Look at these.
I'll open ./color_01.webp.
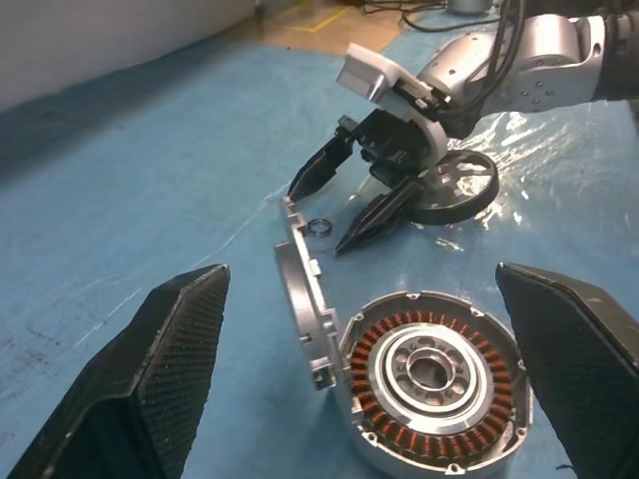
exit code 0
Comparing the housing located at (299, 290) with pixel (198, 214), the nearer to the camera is the housing located at (299, 290).
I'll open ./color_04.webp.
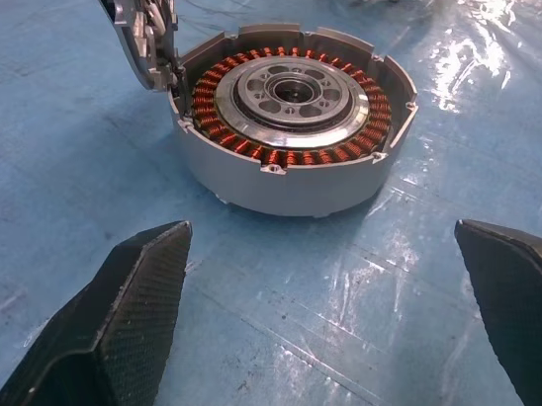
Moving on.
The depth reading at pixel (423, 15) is 11 inches.
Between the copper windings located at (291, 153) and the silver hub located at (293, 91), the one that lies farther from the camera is the silver hub.
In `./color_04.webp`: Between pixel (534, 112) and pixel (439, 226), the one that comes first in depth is pixel (439, 226).
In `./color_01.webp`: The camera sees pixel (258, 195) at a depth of 14 inches.
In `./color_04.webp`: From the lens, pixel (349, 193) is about 5 inches away.
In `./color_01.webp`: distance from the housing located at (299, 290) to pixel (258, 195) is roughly 8 inches
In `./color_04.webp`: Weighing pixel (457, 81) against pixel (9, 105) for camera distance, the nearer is pixel (9, 105).
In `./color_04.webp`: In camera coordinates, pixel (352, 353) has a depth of 5 inches.
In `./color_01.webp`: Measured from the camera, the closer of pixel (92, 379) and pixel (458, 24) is pixel (92, 379).
